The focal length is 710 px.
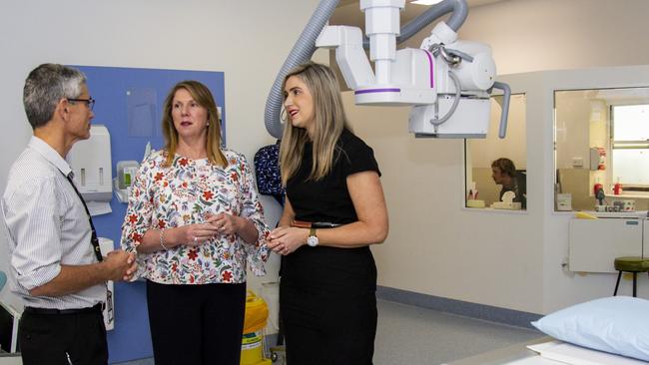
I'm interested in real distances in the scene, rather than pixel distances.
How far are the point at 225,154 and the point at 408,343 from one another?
2.72 m

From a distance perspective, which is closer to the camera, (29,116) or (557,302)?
(29,116)

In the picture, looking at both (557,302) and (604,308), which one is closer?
(604,308)

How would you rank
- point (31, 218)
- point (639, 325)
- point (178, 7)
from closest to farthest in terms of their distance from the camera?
point (639, 325) < point (31, 218) < point (178, 7)

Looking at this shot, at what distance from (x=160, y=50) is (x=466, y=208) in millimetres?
2846

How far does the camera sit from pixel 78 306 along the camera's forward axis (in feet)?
7.29

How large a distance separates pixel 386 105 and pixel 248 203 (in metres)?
1.02

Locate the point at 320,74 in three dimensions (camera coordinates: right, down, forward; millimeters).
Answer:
(-16, -376, 2459)

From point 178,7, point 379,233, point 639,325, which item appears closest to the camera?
point 639,325

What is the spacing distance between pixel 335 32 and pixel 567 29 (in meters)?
5.37

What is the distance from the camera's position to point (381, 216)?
243 cm

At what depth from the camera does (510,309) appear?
5555 mm

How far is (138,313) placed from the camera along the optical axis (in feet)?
13.7

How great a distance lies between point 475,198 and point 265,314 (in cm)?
234

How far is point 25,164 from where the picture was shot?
2.14 meters

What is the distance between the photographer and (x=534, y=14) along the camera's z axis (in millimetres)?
7105

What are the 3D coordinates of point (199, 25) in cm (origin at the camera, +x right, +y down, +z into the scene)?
(-77, -97, 437)

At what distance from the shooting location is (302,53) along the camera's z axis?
2547 millimetres

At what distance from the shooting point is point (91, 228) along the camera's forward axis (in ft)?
7.68

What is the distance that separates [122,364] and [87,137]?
220cm

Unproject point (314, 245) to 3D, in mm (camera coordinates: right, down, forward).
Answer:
(-36, 219, 2447)

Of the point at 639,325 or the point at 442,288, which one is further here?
the point at 442,288

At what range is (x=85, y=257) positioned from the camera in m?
2.28
